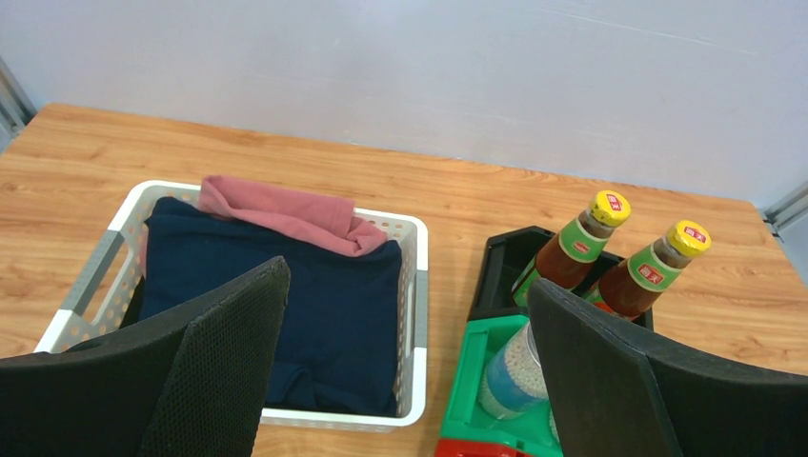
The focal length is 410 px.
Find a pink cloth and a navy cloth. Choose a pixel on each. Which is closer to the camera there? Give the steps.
Pink cloth: pixel (313, 218), depth ≈ 42.0 cm
Navy cloth: pixel (334, 352), depth ≈ 37.4 cm
Comparison: 37.4 < 42.0
Closer: navy cloth
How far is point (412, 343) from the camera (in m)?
0.371
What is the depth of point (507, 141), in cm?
60.7
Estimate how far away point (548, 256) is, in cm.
41.1
